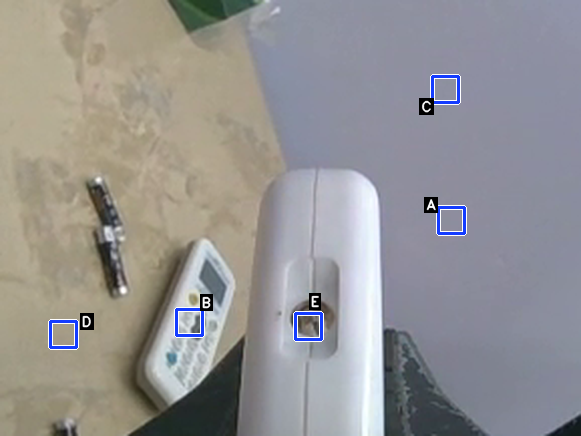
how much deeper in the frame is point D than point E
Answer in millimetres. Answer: 341 mm
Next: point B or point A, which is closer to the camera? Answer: Point B
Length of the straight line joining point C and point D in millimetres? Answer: 478 mm
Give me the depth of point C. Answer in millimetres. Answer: 774 mm
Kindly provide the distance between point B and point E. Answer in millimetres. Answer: 420 mm
